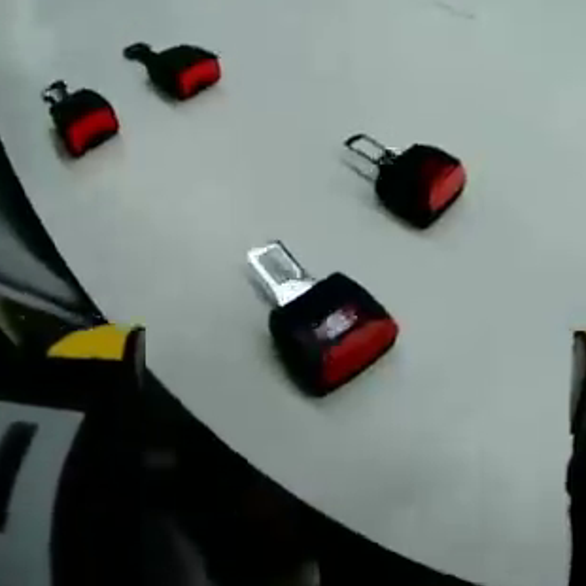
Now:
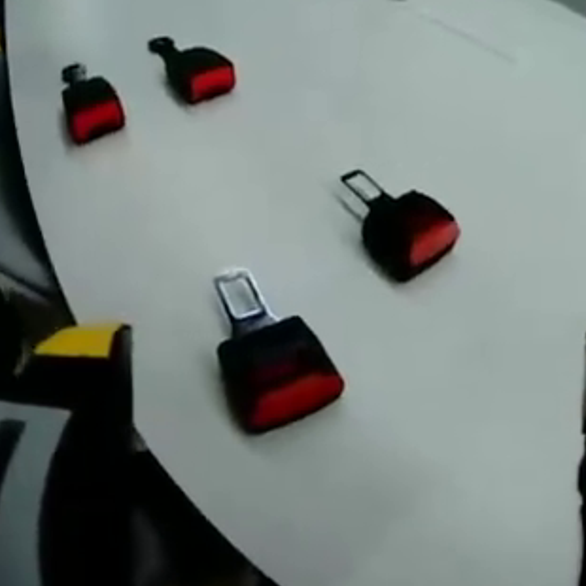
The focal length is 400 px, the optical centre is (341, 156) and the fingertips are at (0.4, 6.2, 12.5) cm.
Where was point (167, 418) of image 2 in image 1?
[229, 397]
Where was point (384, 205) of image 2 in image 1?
[391, 161]
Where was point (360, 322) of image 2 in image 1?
[392, 270]
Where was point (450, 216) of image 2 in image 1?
[456, 161]
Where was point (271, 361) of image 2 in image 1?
[324, 319]
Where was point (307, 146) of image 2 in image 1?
[303, 121]
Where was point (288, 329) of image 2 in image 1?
[333, 286]
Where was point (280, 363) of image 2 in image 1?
[334, 320]
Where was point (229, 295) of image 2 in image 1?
[265, 266]
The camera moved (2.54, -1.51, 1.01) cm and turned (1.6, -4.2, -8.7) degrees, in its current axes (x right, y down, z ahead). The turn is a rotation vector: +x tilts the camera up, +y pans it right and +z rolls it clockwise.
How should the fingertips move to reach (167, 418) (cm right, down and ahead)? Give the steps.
Same point in image 1: (229, 397)
Lens distortion: too large to triangulate
Estimated depth ≈ 15.3 cm
Right of the camera ≈ -8.6 cm
Down from the camera ≈ 13.0 cm
Offset = (right, down, depth) − fingertips = (-8.6, 13.0, 15.3) − (0.4, 6.2, 12.5) = (-9.0, 6.8, 2.8) cm
Would closing now pinch that exact spot? no
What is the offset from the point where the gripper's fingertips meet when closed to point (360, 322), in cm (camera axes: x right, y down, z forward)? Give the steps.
Same point in image 1: (392, 270)
Lens distortion: small
Without the rotation = (392, 270) rotated by (-1.6, 4.2, 8.7) degrees = (403, 292)
Shift in x = 403 − 360 = 43 px
Pixels from centre = 403 − 341 = 62 px
Depth = (focal length × move right − pixels from centre × move ahead) ÷ shift = (400 × 2.54 − 62 × 1.01) ÷ 43 = (1016 − 62.62) ÷ 43 = 953.38 ÷ 43 = 22.2 cm
Right of the camera ≈ 1.1 cm
Down from the camera ≈ 9.8 cm
Offset = (right, down, depth) − fingertips = (1.1, 9.8, 22.2) − (0.4, 6.2, 12.5) = (0.7, 3.6, 9.7) cm
Would closing now pinch that exact spot? no
